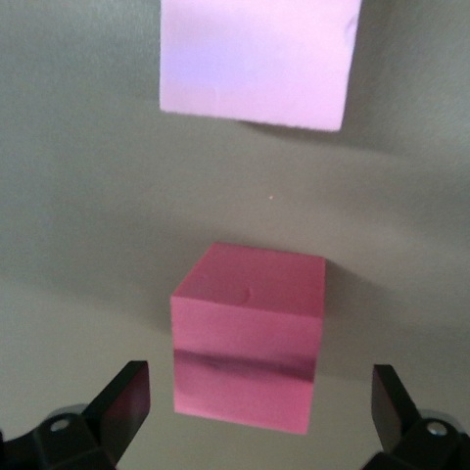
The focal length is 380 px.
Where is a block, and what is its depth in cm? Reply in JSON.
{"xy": [248, 305], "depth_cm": 14.7}
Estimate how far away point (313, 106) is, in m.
0.12
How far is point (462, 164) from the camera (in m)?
0.17
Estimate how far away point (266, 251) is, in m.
0.20
